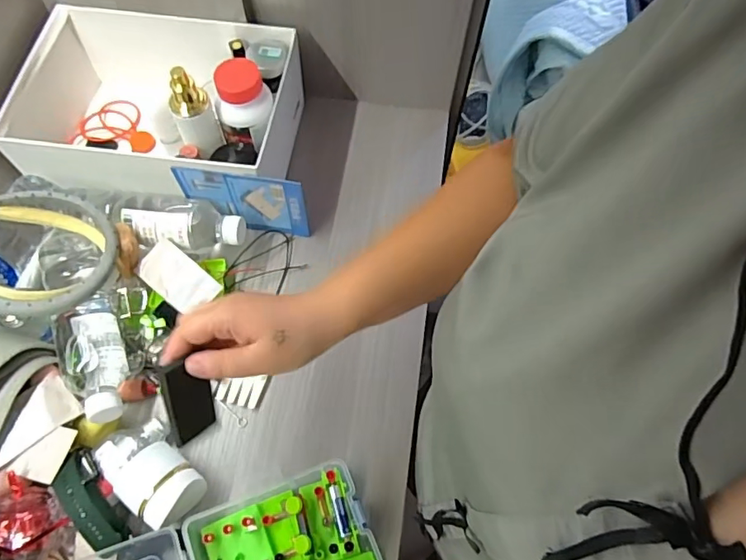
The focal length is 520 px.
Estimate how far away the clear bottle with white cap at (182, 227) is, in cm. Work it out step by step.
Opposite edges: (119, 221), (245, 222)
Physical span ≈ 14.2 cm
Span in the image = √((245 - 119)² + (222 - 221)²) = 126 px
Distance from the camera = focal length · physical span / span in the image = 520 · 14.2 / 126 = 58.6 cm
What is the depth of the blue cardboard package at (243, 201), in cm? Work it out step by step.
Opposite edges: (172, 168), (310, 234)
Physical span ≈ 17.3 cm
Span in the image = √((310 - 172)² + (234 - 168)²) = 153 px
Distance from the camera = focal length · physical span / span in the image = 520 · 17.3 / 153 = 58.8 cm
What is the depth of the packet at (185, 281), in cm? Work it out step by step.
Opposite edges: (151, 248), (211, 301)
Physical span ≈ 8.5 cm
Span in the image = √((211 - 151)² + (301 - 248)²) = 80 px
Distance from the camera = focal length · physical span / span in the image = 520 · 8.5 / 80 = 55.2 cm
